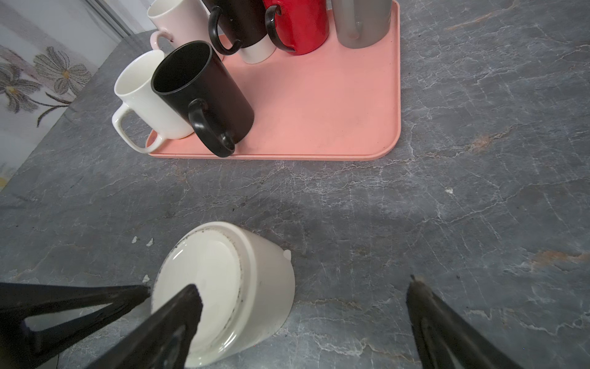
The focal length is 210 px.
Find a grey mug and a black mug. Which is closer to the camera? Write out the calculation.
Grey mug: at (361, 17), depth ≈ 26.3 cm
Black mug: at (193, 83), depth ≈ 21.9 cm
Compare the depths: 21.9 < 26.3
Answer: black mug
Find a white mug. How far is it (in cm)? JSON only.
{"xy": [238, 268], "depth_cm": 13.1}
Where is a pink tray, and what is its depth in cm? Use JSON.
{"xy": [322, 97], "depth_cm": 28.2}
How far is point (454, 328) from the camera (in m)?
0.067
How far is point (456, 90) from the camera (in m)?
0.233
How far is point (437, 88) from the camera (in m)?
0.240
